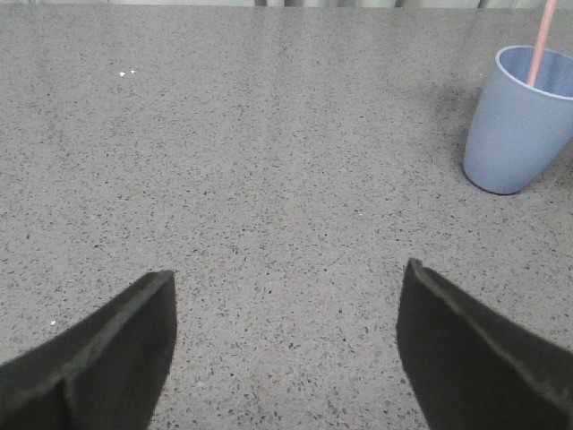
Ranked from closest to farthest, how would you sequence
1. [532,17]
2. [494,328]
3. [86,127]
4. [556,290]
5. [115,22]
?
[494,328]
[556,290]
[86,127]
[115,22]
[532,17]

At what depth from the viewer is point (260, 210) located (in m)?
0.345

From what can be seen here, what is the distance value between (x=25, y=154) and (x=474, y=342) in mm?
387

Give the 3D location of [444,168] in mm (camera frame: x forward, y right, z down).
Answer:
(401, 143, -24)

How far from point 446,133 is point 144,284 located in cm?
40.1

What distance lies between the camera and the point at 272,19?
23.66 inches

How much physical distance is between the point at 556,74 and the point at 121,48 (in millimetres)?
438

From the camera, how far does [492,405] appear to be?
74mm

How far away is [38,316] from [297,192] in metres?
0.200

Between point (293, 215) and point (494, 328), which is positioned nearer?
point (494, 328)

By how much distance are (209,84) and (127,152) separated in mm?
133

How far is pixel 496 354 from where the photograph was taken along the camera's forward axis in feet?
0.241

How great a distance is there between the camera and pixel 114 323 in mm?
82

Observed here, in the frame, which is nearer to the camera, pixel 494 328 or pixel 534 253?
pixel 494 328

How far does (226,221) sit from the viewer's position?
13.12 inches

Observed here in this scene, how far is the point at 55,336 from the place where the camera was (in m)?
0.257

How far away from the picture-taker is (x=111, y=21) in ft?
1.809

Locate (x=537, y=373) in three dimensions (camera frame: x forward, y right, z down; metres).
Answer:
(0.067, 0.038, 0.027)

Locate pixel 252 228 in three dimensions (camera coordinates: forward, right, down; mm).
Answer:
(330, -26, 26)

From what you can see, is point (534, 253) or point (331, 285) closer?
point (331, 285)

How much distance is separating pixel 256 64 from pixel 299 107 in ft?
0.307

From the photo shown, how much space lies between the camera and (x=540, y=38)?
0.329 metres

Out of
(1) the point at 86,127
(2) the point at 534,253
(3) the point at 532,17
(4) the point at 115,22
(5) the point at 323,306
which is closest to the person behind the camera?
(5) the point at 323,306
